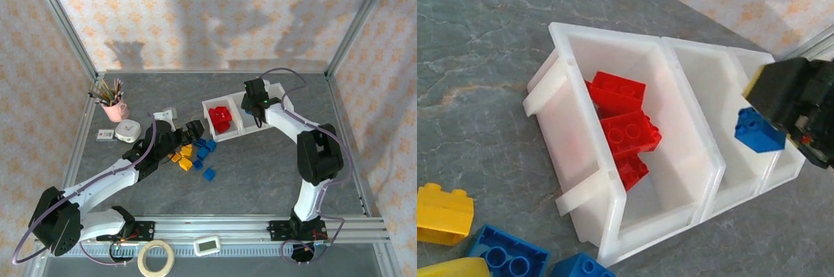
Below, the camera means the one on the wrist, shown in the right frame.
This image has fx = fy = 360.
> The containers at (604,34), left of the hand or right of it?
My answer: left.
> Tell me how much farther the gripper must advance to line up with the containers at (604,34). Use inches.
Looks like 9.3 inches.
